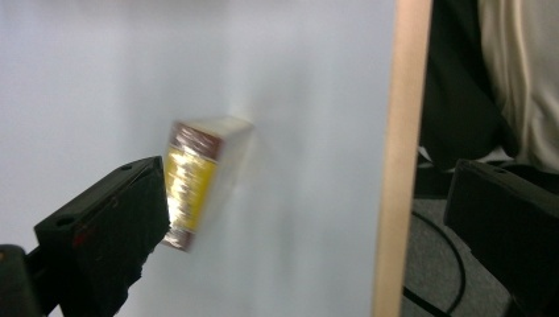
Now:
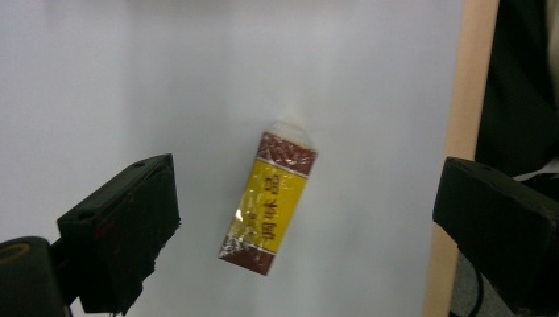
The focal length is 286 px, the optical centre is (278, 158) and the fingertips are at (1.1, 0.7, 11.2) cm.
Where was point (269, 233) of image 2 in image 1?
[188, 213]
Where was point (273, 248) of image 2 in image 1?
[191, 227]
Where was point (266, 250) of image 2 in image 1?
[187, 228]
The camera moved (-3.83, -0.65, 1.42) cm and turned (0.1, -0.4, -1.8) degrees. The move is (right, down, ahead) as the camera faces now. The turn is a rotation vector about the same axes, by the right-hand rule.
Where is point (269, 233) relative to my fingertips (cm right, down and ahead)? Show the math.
Match in image 1: (188, 213)
Lens distortion: small
Corrected for the turn = (188, 213) rotated by (-0.1, 0.4, 1.8) degrees = (188, 211)
Shift in x = 188 - 269 = -81 px
Pixels from centre = 188 - 278 = -90 px
Depth = (focal length * move right - pixels from centre * move ahead) / shift = (286 * (-3.83) - (-90) * 1.42) / (-81) = (-1095.38 - (-127.8)) / (-81) = -967.58 / (-81) = 11.9 cm
Right of the camera = (x - centre x) * depth / focal length = (269 - 278) * 11.9 / 286 = -0.4 cm
Down from the camera = (y - centre y) * depth / focal length = (233 - 158) * 11.9 / 286 = 3.1 cm
Offset = (right, down, depth) - fingertips = (-0.4, 3.1, 11.9) - (1.1, 0.7, 11.2) = (-1.5, 2.4, 0.7) cm
Between the fingers? no
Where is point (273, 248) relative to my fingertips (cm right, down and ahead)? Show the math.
Match in image 1: (191, 227)
Lens distortion: small
Corrected for the turn = (191, 227) rotated by (-0.1, 0.4, 1.8) degrees = (191, 225)
Shift in x = 191 - 273 = -82 px
Pixels from centre = 191 - 278 = -87 px
Depth = (focal length * move right - pixels from centre * move ahead) / shift = (286 * (-3.83) - (-87) * 1.42) / (-82) = (-1095.38 - (-123.54)) / (-82) = -971.84 / (-82) = 11.9 cm
Right of the camera = (x - centre x) * depth / focal length = (273 - 278) * 11.9 / 286 = -0.2 cm
Down from the camera = (y - centre y) * depth / focal length = (248 - 158) * 11.9 / 286 = 3.7 cm
Offset = (right, down, depth) - fingertips = (-0.2, 3.7, 11.9) - (1.1, 0.7, 11.2) = (-1.3, 3.0, 0.7) cm
Between the fingers? no
